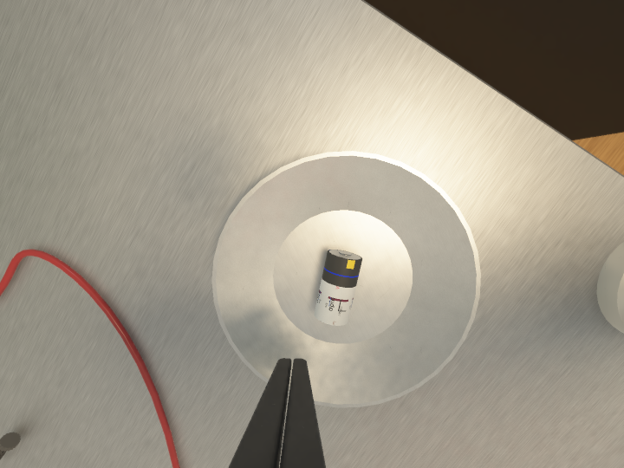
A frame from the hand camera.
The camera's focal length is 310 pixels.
my fingertips and pixel (x=355, y=360), less than 20 centimeters apart?
=> yes
Tell me if the tool tip is pointed at the plate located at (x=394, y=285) with no more than 3.2 centimeters of miss.
=> no
How far ahead, along the approach direction, is the battery from the gripper fingers (cm)?
=> The battery: 6.9 centimeters.
how much do i slide the jaws over and up or down so they're lined up on the battery
Answer in cm.
=> Needs 2.6 centimeters right and 1.3 centimeters up to point at the battery.
How would the gripper need to translate, in its own coordinates, for its tips to touch the bolt (cm)?
=> Move 26.1 centimeters left, 14.4 centimeters down and 9.5 centimeters forward.
Would the gripper still be short of the plate after advancing 15 centimeters in the direction it points?
=> no
Can you tell me the distance from the gripper's fingers to pixel (x=194, y=394) (cm)?
=> roughly 16.9 centimeters
